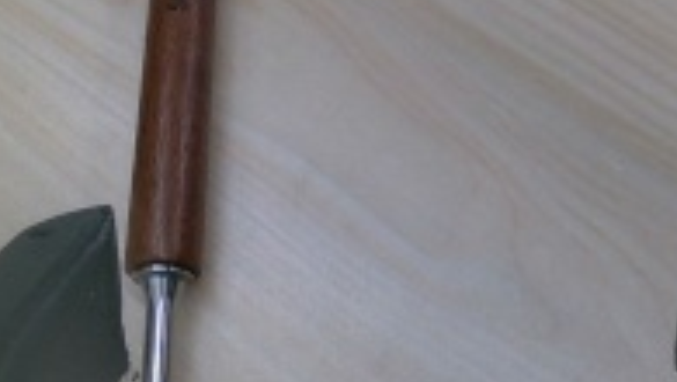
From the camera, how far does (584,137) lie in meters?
0.187

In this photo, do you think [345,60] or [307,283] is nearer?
[307,283]

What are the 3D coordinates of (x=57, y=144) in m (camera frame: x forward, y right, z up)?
(0.194, -0.073, 0.012)

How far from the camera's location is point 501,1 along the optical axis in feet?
0.676

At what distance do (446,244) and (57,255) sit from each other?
109mm

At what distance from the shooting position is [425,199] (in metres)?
0.182

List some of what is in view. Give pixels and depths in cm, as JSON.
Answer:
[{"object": "brown wooden handle", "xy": [175, 67], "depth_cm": 18.3}]

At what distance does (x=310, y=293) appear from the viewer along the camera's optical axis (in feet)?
0.569

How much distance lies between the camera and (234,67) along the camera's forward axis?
0.661 ft

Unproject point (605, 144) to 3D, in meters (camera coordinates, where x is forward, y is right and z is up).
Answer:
(0.186, 0.066, 0.012)

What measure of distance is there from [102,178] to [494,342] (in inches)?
4.06

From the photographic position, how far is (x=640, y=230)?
17.6 cm

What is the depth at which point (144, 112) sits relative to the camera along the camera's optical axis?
18.1cm

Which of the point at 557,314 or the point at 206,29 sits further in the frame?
the point at 206,29

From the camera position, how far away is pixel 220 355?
0.553 feet

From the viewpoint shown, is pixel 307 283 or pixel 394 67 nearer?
pixel 307 283

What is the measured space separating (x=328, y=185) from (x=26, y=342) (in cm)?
11.9
